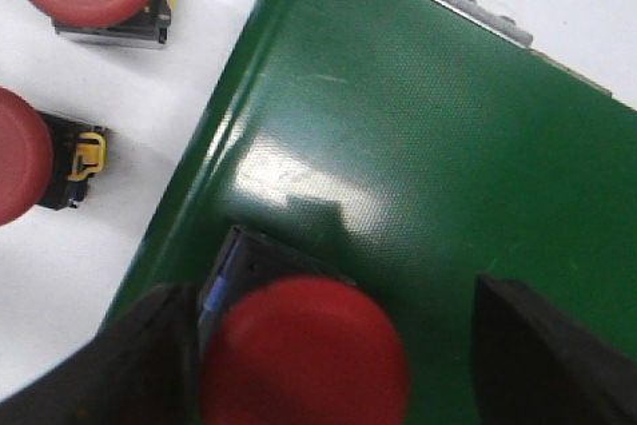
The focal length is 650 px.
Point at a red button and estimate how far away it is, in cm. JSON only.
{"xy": [305, 382], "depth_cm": 11.2}
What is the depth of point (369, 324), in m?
0.12
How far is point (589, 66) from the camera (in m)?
0.28
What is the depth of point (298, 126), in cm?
19.0
